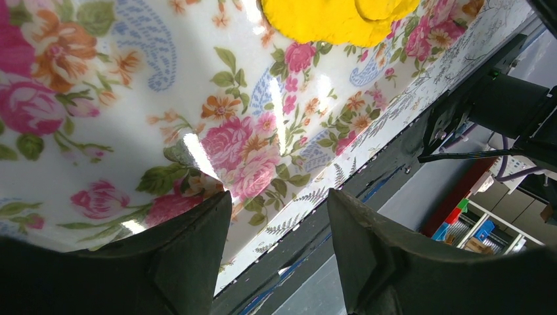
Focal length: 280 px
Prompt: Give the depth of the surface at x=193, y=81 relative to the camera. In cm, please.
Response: ~10.4 centimeters

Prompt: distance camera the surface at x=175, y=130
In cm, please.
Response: ~11.0 centimeters

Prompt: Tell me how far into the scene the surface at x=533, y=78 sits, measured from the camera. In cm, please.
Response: ~55.1 centimeters

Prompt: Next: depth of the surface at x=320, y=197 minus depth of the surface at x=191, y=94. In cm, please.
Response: ~12.9 centimeters

